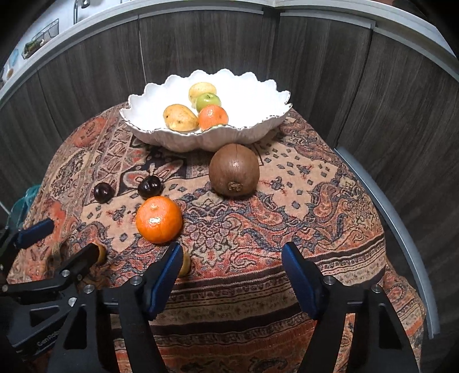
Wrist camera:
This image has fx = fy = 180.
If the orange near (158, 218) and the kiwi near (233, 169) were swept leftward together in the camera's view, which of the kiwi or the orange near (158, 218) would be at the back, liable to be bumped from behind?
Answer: The kiwi
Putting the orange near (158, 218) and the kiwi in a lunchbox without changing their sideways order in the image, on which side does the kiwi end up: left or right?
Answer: Right
